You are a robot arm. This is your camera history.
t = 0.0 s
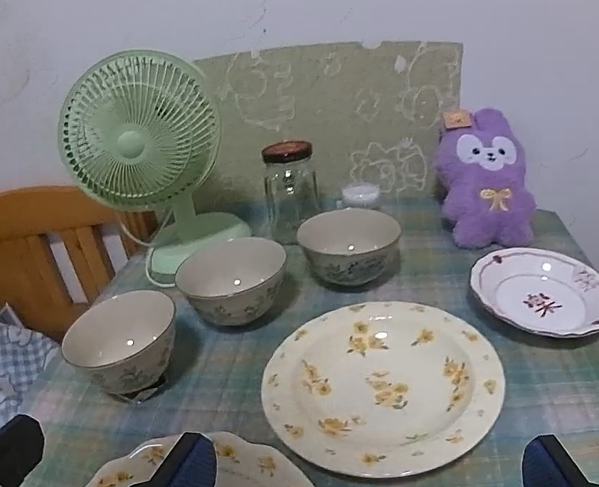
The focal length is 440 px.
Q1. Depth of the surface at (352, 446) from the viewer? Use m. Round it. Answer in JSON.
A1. {"answer_m": 0.29}

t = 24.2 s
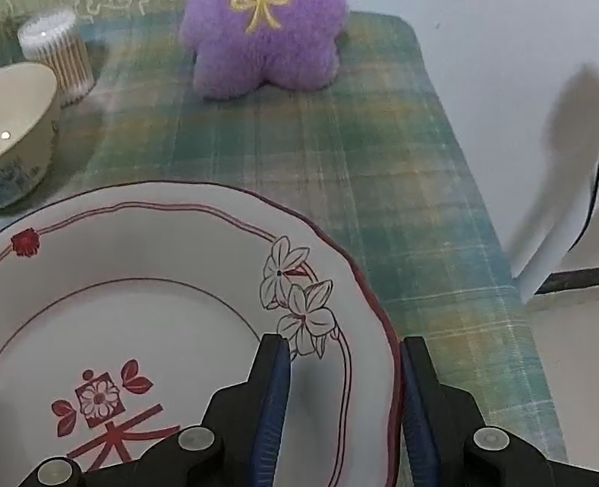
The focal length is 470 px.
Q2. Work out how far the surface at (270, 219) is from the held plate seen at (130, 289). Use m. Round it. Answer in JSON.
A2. {"answer_m": 0.06}

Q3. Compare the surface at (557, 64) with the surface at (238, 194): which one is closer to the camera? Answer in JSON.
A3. {"answer": "surface at (238, 194)"}

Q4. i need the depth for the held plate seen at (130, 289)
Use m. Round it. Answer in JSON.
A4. {"answer_m": 0.17}

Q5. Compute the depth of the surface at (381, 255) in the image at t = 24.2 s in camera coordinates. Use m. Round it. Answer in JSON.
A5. {"answer_m": 0.27}

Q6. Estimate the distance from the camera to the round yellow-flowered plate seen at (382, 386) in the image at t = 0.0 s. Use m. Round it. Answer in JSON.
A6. {"answer_m": 0.37}

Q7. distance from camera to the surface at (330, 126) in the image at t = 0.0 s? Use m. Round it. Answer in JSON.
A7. {"answer_m": 0.70}

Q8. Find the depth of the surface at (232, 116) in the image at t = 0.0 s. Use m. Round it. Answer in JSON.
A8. {"answer_m": 0.72}

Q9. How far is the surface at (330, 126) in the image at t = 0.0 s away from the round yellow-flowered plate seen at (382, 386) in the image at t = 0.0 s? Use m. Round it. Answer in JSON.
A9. {"answer_m": 0.46}

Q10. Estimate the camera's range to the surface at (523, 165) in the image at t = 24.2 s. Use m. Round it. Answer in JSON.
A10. {"answer_m": 0.67}

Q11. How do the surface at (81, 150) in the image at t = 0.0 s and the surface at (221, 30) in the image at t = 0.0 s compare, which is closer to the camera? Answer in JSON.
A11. {"answer": "surface at (81, 150) in the image at t = 0.0 s"}

